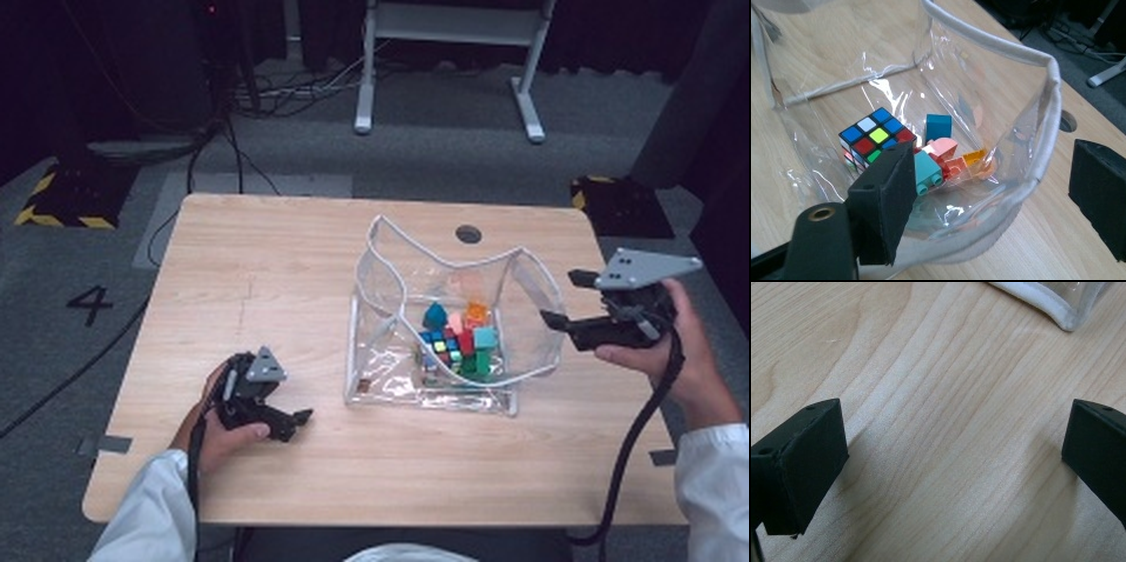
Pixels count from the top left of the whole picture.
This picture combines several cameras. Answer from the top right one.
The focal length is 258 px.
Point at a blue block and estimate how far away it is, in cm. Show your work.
Position in the image: (937, 127)
Opposite edges: (926, 129), (951, 129)
Apparent size = 951 - 926 = 25 px
True size ~ 3.2 cm
Depth = focal length * true size / apparent size = 258 * 3.2 / 25 = 33.0 cm
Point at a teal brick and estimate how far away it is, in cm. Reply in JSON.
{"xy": [928, 171], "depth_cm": 25.8}
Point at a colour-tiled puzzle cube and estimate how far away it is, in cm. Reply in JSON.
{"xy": [876, 136], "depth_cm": 26.0}
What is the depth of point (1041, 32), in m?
1.889
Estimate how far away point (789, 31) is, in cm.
38.6
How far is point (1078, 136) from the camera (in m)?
0.426
